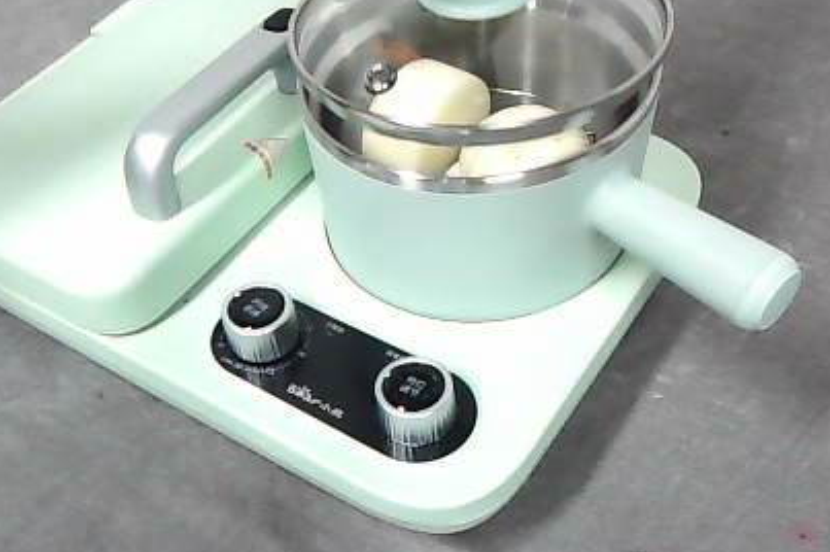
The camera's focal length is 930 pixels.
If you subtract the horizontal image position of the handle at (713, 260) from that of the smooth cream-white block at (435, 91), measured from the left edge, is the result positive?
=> no
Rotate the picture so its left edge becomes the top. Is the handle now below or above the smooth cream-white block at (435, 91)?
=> below
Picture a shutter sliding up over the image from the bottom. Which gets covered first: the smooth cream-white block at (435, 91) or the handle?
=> the handle
